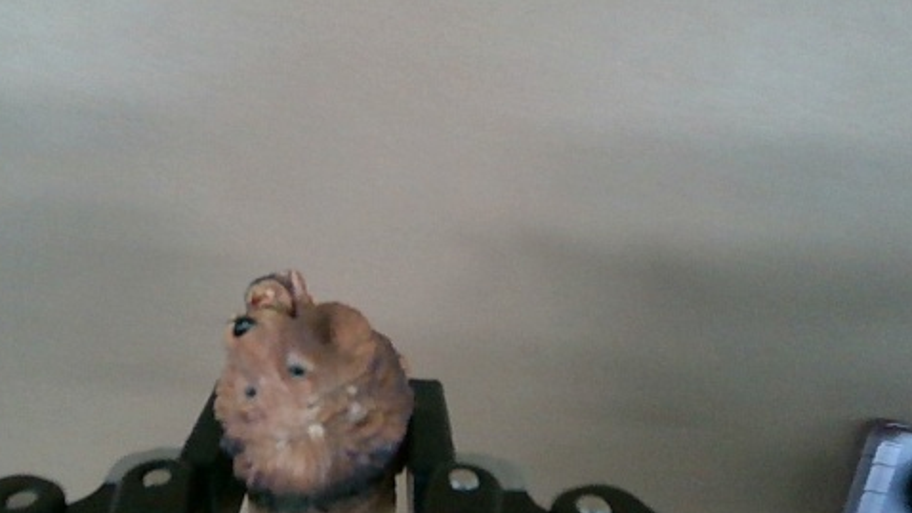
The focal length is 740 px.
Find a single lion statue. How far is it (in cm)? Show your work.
Pixel: (313, 418)
Opposite edges: (222, 446), (401, 446)
Apparent size = 401 - 222 = 179 px
Physical size: about 3.0 cm
Depth = focal length * physical size / apparent size = 740 * 3.0 / 179 = 12.4 cm
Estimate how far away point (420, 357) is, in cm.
35.5
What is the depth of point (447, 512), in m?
0.11
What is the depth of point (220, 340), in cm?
35.8
